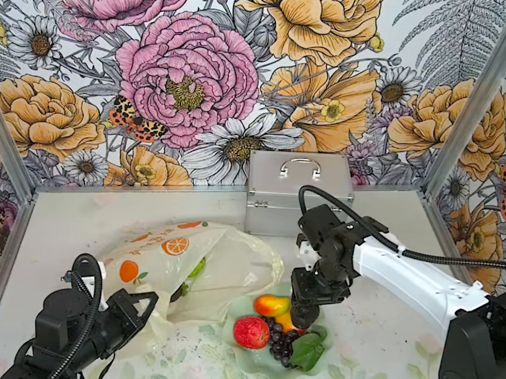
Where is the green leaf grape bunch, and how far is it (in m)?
(301, 350), 0.839 m
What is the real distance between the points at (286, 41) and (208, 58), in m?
0.183
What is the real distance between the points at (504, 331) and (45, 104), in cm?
105.1
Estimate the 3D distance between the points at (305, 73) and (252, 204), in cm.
33.8
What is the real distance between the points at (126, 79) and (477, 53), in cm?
82.3
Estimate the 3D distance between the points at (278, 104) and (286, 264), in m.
0.430
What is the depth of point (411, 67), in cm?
100.9
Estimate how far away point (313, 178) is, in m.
1.064
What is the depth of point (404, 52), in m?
0.972
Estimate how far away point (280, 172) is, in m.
1.066
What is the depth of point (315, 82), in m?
1.037
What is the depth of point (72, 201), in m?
1.235
